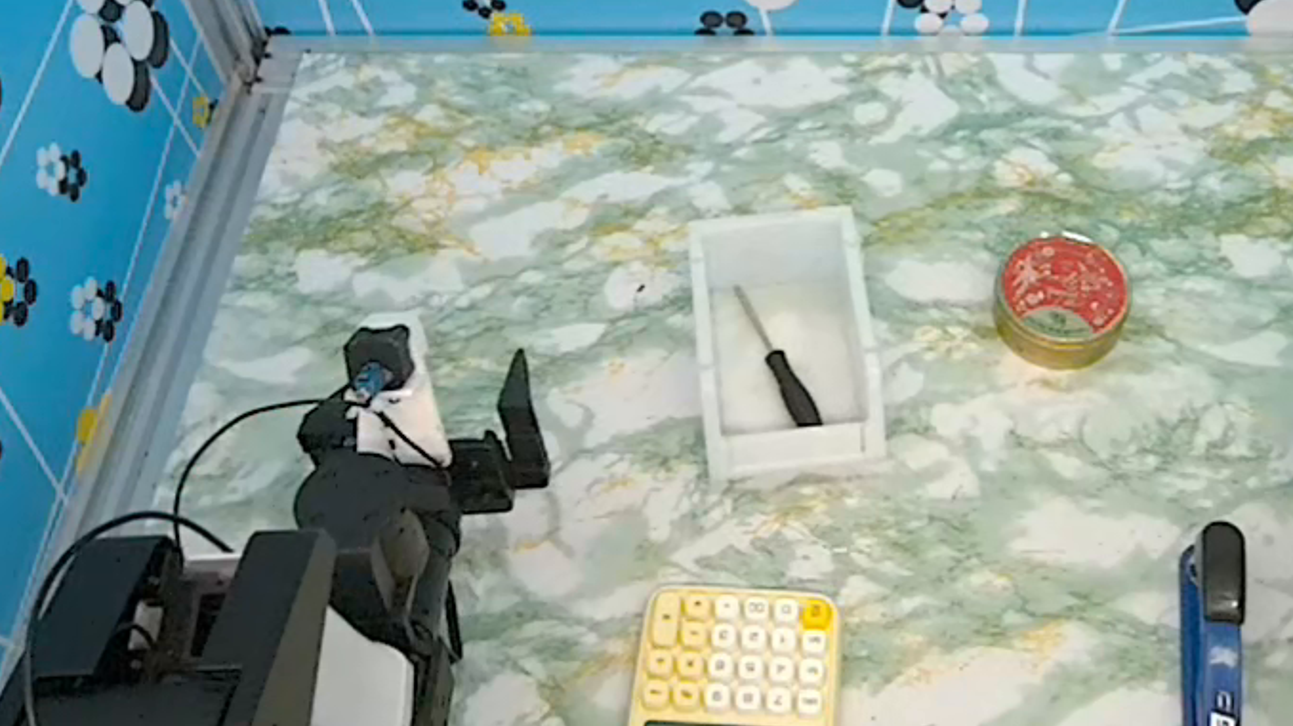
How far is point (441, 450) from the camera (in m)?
0.818
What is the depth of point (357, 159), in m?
1.153
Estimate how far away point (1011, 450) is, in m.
0.982
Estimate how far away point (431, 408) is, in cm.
80.3
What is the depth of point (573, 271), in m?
1.079
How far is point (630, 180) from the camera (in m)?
1.139
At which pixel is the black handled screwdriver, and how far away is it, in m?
(803, 410), 0.983 m
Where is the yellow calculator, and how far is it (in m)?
(737, 686), 0.853 m
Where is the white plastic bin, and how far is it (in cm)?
(763, 282), 109.5 cm
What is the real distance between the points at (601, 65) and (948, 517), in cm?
50.6
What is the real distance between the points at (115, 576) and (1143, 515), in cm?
65.1
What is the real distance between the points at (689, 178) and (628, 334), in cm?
15.3
